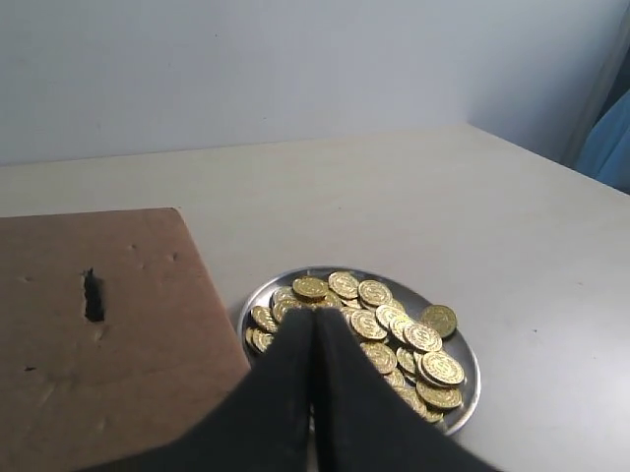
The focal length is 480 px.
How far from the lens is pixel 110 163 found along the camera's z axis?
653mm

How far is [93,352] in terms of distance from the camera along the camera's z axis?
9.17 inches

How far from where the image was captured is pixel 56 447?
0.19 m

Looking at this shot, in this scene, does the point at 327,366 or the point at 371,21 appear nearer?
the point at 327,366

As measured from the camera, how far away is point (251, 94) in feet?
2.45

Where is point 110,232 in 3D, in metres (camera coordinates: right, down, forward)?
(-0.133, 0.012, 0.320)

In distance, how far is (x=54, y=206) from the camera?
535 millimetres

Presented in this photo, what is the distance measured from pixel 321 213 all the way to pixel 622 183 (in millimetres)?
1590

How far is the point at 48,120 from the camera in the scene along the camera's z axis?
598 mm

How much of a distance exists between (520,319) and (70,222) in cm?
42.4

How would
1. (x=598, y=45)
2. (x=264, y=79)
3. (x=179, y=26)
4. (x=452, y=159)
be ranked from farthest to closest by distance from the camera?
1. (x=598, y=45)
2. (x=452, y=159)
3. (x=264, y=79)
4. (x=179, y=26)

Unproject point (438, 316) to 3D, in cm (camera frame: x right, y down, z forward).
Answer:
(11.8, 9.6, 45.7)

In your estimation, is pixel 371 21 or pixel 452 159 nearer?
pixel 371 21

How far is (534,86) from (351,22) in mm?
649

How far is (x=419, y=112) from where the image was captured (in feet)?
3.31

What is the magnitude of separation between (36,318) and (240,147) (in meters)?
0.56

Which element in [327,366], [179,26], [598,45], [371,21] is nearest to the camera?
[327,366]

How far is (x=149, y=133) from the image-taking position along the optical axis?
0.68 meters

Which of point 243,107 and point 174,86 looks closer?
point 174,86

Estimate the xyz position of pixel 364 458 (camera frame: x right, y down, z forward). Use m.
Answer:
(0.006, 0.030, 0.060)

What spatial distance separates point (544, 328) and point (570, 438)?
0.444ft

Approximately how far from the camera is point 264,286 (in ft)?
1.46

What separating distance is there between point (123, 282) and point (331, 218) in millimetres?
365
